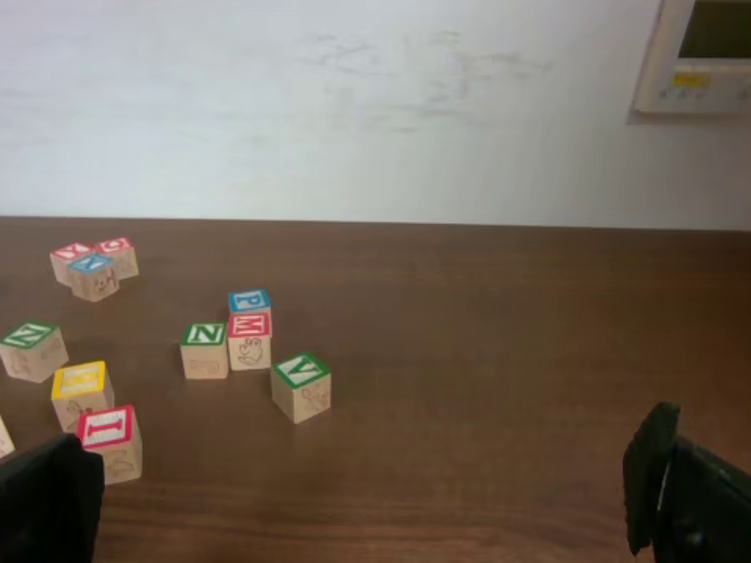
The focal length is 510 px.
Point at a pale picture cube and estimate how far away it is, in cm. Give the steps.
Location: (30, 349)
Opposite edges: (22, 323), (45, 378)
Span in pixels = sqrt((45 - 22)^2 + (378 - 323)^2) = 60 px
Physical span: about 4.3 cm
Distance = focal length * physical span / span in pixels = 510 * 4.3 / 60 = 36.5 cm
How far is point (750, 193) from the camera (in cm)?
62.4
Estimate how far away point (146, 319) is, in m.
0.439
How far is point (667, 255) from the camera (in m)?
0.575
